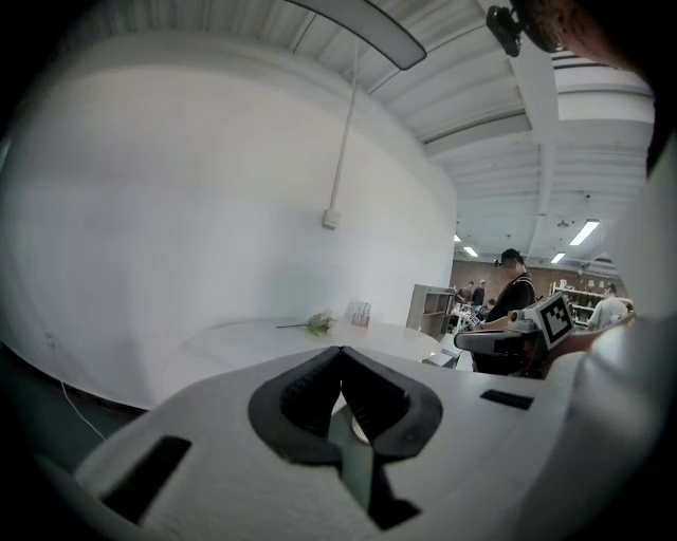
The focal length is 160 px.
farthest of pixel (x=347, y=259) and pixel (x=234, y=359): pixel (x=347, y=259)
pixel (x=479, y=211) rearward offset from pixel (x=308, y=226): 1.643 metres
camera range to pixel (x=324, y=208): 0.880 metres
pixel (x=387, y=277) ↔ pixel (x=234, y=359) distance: 1.108 metres
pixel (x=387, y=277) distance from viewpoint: 1.227 metres
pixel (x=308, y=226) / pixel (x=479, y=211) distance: 3.526 metres
